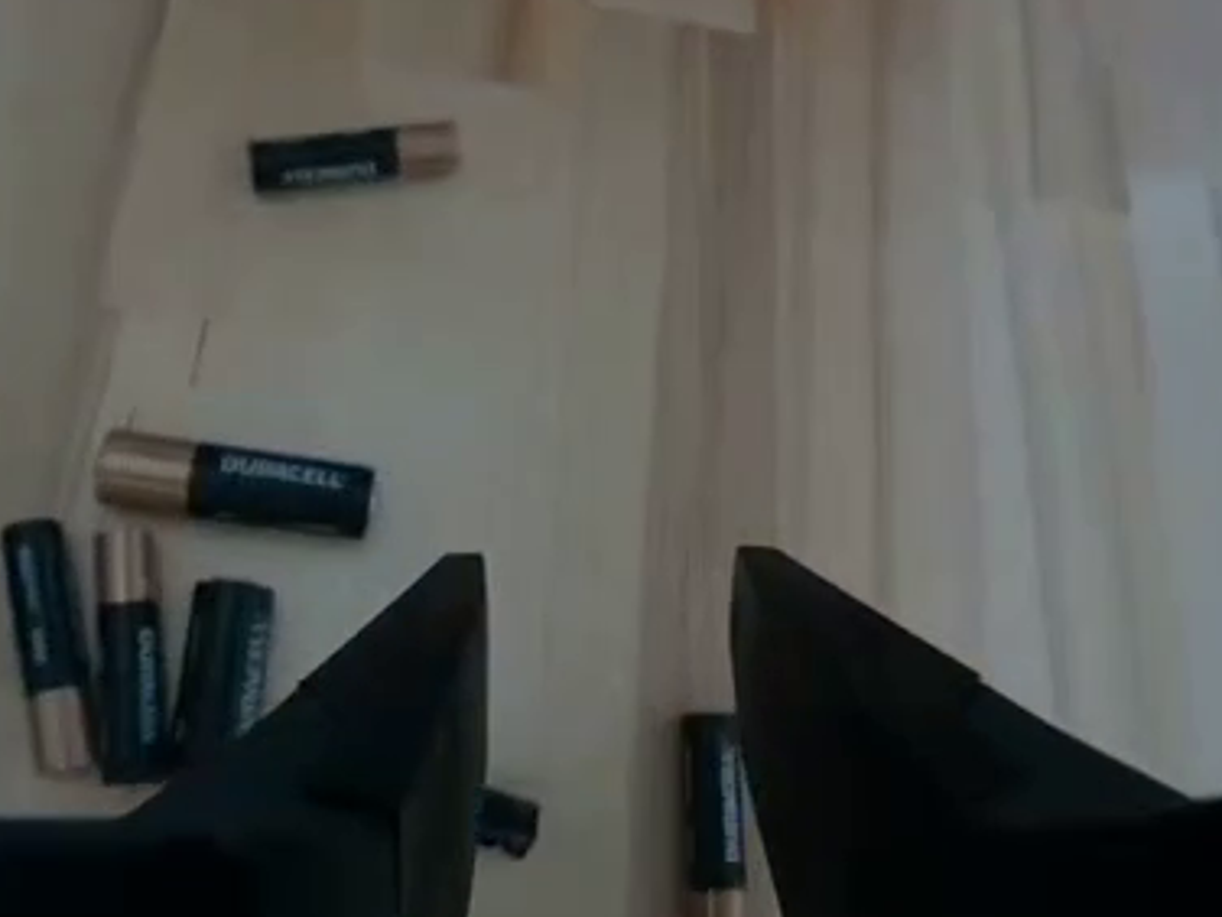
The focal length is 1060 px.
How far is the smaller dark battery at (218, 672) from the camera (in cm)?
17.5
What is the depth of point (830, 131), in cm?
24.7
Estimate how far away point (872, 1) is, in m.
0.261
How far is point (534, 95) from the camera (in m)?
0.236
